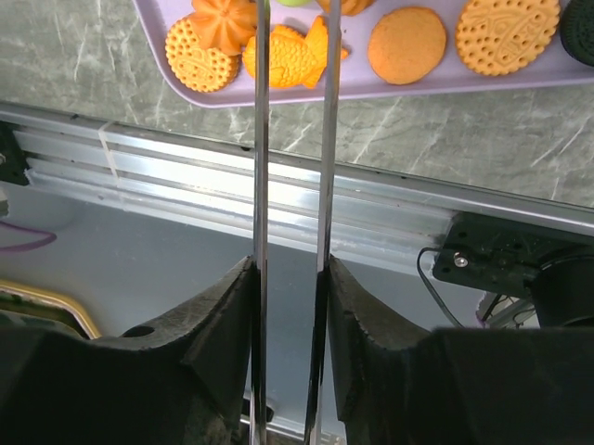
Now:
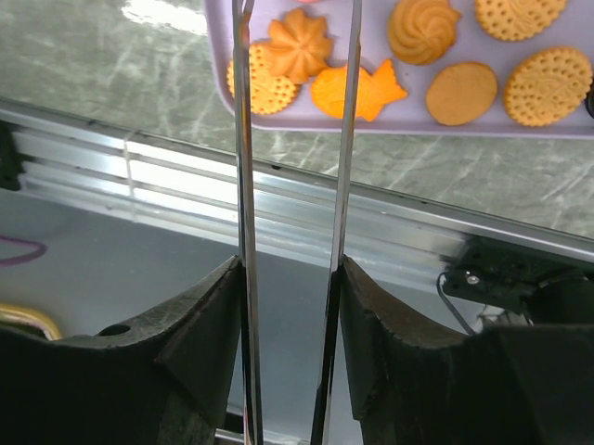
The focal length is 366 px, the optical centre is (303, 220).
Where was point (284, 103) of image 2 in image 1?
[224, 77]
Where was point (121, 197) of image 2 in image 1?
[109, 187]
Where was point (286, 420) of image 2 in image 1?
[303, 411]
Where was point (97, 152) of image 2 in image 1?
[84, 145]
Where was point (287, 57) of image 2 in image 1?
[211, 28]
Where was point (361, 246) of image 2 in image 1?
[340, 228]
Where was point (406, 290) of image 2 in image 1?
[397, 275]
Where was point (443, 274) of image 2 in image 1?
[431, 256]
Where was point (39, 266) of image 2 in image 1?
[60, 255]
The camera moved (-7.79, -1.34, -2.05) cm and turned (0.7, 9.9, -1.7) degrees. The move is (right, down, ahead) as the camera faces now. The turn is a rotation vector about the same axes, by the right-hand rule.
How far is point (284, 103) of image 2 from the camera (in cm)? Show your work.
Match in image 1: (224, 77)
Lens distortion: small
With the camera's turn undone = (224, 77) rotated by (-0.7, -9.9, 1.7) degrees = (160, 71)
Disparity in x = 160 - 284 = -124 px
Pixels from centre = 160 - 303 = -143 px
Depth = (focal length * move right - pixels from centre * move ahead) / disparity = (366 * (-7.79) - (-143) * (-2.05)) / (-124) = (-2851.14 - 293.15) / (-124) = -3144.29 / (-124) = 25.4 cm
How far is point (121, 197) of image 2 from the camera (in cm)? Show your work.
Match in image 1: (109, 187)
Lens distortion: small
With the camera's turn undone = (109, 187) rotated by (-0.7, -9.9, 1.7) degrees = (20, 180)
Disparity in x = 20 - 121 = -101 px
Pixels from centre = 20 - 303 = -283 px
Depth = (focal length * move right - pixels from centre * move ahead) / disparity = (366 * (-7.79) - (-283) * (-2.05)) / (-101) = (-2851.14 - 580.15) / (-101) = -3431.29 / (-101) = 34.0 cm
